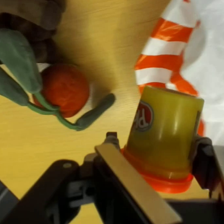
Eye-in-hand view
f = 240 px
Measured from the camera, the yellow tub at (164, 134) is 13.7 centimeters away.
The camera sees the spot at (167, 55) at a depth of 28.0 centimeters.
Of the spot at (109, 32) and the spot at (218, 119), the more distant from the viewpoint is the spot at (109, 32).
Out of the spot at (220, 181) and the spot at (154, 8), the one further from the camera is the spot at (154, 8).
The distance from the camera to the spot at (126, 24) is 31.3 centimeters.
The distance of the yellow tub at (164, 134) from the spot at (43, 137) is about 38.4 centimeters.
